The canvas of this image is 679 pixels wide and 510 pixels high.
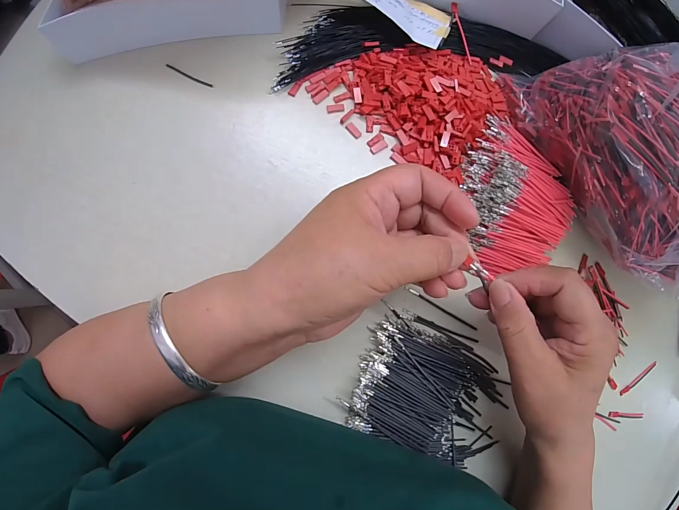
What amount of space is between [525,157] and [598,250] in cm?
12.4

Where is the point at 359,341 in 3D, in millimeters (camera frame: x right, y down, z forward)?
(14, 64, 264)

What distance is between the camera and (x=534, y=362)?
170 millimetres

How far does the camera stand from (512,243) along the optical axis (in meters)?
0.27

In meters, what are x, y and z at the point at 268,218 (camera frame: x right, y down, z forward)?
(-0.053, -0.028, 0.267)

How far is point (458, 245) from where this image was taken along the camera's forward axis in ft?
0.66

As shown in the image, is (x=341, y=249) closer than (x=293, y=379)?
Yes

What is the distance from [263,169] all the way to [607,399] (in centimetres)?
39.0

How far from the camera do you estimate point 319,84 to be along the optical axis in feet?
0.89

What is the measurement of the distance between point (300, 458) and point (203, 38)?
333 millimetres

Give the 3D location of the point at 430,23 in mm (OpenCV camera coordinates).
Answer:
(76, -210, 270)

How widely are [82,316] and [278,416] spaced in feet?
0.61

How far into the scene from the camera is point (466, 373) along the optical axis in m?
0.25

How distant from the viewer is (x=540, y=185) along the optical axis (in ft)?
0.82

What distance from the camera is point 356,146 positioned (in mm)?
272

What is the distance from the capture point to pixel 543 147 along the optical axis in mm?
260

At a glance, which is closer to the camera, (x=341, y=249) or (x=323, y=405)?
(x=341, y=249)

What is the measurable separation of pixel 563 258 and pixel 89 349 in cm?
37.3

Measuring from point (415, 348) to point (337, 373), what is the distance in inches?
2.39

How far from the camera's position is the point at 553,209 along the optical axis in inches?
9.97
